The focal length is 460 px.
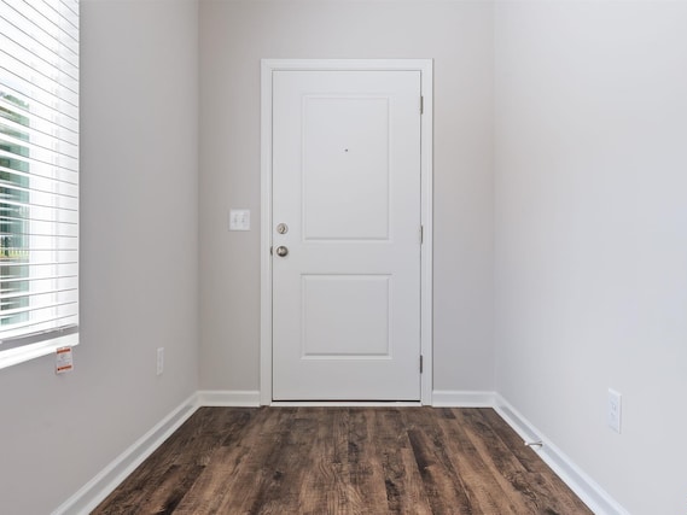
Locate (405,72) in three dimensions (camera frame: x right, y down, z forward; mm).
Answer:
(362, -1084, 2721)

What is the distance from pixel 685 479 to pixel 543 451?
2.71 feet

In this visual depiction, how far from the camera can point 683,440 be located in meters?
1.24

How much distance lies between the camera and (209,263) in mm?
2744

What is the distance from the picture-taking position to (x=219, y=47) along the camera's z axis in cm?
273

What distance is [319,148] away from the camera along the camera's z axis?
2732mm

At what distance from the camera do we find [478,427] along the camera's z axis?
2.37 metres

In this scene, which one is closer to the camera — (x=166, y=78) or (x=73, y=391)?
(x=73, y=391)

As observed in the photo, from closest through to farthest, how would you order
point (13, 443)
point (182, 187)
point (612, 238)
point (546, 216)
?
point (13, 443), point (612, 238), point (546, 216), point (182, 187)

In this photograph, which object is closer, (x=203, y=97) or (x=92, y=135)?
(x=92, y=135)

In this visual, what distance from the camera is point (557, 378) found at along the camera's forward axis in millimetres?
1954

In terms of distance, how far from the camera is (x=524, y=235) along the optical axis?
2.30 m

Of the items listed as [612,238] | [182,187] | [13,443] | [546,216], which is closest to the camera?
[13,443]

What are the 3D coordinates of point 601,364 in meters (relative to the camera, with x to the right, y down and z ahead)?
(0.91, 0.38, 1.62)

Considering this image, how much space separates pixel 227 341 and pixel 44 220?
145 cm

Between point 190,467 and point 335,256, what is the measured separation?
1328mm

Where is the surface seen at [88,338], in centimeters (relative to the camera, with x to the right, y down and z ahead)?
(-90, 29, 166)

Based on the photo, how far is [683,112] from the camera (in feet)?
4.06

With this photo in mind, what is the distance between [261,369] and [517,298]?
1489 mm

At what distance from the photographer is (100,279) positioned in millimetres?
1727

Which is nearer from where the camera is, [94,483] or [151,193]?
[94,483]

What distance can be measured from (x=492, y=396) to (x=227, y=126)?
7.30ft

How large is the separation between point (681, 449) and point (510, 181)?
155 cm
